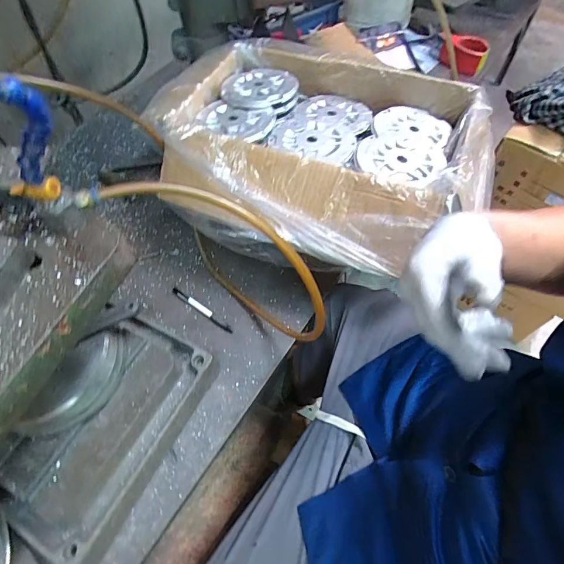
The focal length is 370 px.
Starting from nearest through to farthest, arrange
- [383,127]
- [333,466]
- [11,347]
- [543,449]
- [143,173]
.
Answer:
[543,449]
[11,347]
[333,466]
[383,127]
[143,173]

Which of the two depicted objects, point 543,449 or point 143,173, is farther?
point 143,173

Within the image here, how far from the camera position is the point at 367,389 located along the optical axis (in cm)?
52.5

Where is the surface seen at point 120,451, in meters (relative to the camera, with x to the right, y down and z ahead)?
(-0.215, 0.226, 0.489)

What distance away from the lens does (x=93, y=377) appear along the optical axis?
0.48 metres

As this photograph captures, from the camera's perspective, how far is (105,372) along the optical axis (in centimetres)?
49.2

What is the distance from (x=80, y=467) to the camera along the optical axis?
1.543 ft

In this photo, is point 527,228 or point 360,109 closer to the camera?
point 527,228

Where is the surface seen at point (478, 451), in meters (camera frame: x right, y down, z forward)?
(0.153, 0.132, 0.286)

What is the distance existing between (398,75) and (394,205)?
273 mm

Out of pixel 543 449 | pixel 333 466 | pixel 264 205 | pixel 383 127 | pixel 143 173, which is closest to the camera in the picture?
pixel 543 449

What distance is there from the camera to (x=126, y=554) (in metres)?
0.47

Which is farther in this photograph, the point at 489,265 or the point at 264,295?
the point at 264,295

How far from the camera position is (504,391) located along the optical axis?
29.8cm

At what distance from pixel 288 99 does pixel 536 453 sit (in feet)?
1.96

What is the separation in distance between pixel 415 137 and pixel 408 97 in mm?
96

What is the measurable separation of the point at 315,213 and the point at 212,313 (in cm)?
25.5

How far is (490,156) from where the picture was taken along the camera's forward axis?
23.28 inches

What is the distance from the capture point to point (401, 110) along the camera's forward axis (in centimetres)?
62.3

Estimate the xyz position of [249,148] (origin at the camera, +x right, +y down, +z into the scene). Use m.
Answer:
(-0.047, -0.194, 0.535)

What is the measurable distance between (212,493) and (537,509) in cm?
73.9

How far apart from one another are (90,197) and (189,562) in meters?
0.72

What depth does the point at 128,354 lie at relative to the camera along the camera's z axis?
530 mm
